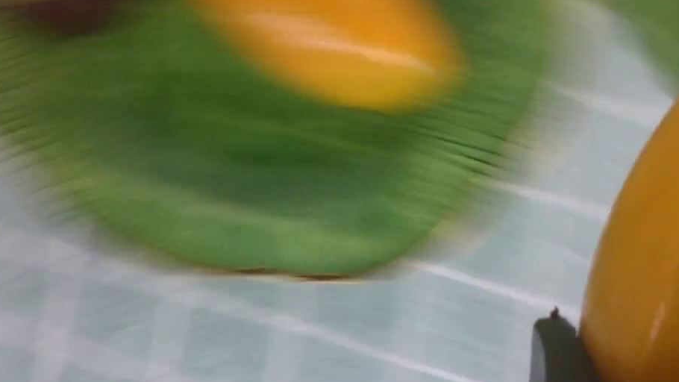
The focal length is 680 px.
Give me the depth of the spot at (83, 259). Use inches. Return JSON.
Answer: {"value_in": 11.9}
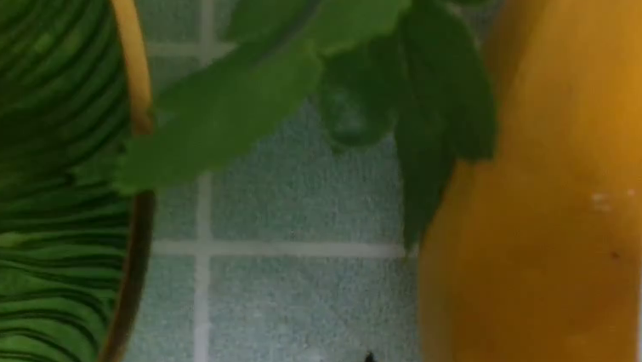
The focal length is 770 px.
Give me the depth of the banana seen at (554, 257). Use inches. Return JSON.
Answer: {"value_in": 5.1}
